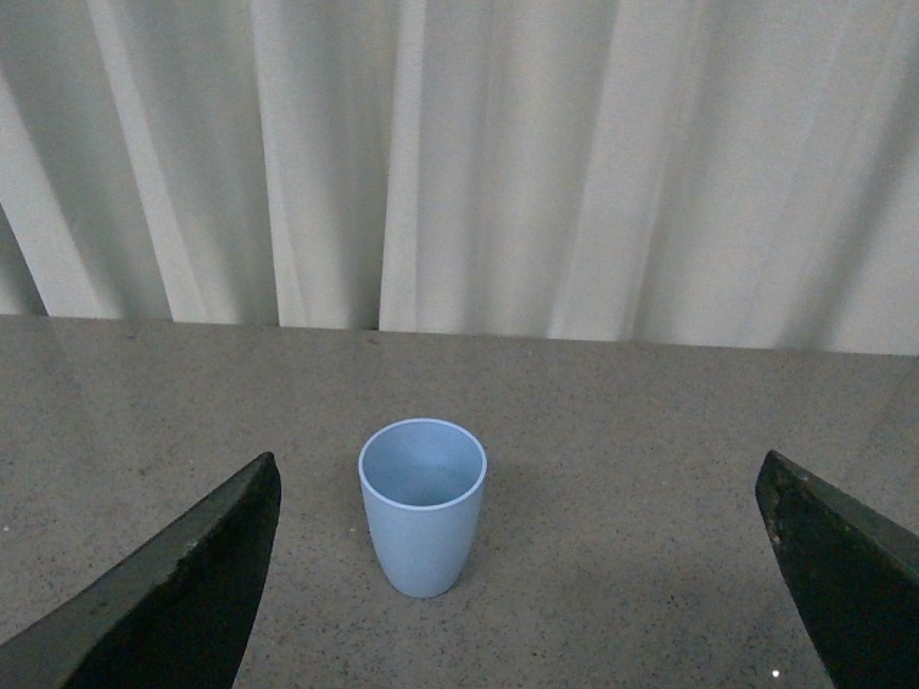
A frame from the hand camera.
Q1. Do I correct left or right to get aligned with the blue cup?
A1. left

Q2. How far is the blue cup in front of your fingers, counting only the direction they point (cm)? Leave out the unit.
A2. 23.0

